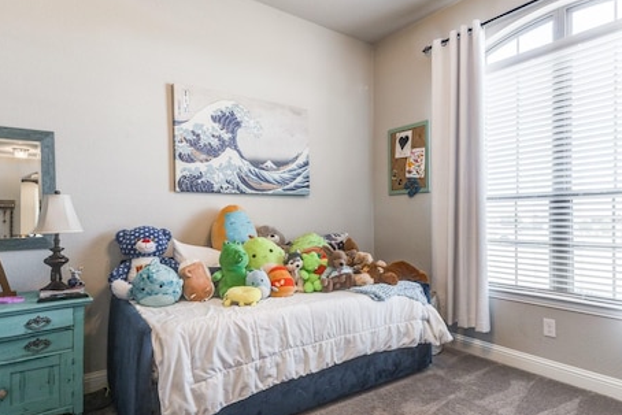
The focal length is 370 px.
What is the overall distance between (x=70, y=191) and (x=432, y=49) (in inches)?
109

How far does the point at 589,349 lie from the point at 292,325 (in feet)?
5.99

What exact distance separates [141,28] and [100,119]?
0.68 m

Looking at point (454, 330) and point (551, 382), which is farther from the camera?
point (454, 330)

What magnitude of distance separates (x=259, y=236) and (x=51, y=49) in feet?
5.53

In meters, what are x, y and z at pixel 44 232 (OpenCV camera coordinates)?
(-1.33, 0.13, 1.92)

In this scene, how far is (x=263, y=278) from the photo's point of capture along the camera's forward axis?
215 cm

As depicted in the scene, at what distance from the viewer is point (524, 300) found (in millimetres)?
2501

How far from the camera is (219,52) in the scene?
2858 mm

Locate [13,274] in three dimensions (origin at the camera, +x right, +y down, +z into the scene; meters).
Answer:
(-1.64, 0.38, 2.11)

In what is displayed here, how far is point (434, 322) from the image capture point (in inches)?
96.6

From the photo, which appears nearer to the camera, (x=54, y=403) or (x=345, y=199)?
(x=54, y=403)

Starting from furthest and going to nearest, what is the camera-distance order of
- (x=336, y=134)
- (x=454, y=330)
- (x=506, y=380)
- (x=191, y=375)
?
(x=336, y=134), (x=454, y=330), (x=506, y=380), (x=191, y=375)

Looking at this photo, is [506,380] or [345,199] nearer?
[506,380]

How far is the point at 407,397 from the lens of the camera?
6.92 feet

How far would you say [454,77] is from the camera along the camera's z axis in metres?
2.79

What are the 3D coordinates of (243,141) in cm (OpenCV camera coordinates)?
(-51, -50, 290)

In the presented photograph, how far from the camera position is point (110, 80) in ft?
7.99

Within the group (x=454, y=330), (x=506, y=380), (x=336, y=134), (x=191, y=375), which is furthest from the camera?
(x=336, y=134)

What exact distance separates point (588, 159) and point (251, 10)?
8.59 feet

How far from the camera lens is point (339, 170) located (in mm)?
3499

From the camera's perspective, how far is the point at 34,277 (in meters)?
2.18

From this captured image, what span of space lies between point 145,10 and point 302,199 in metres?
1.73
